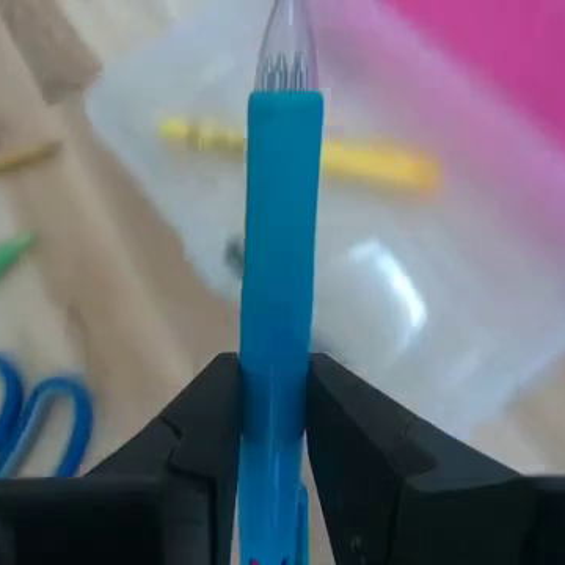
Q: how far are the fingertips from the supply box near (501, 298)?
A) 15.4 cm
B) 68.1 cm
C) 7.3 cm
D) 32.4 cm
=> A
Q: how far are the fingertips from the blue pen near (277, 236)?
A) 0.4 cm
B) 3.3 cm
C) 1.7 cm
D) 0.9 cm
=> B
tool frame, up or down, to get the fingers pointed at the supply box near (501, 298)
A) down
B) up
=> A
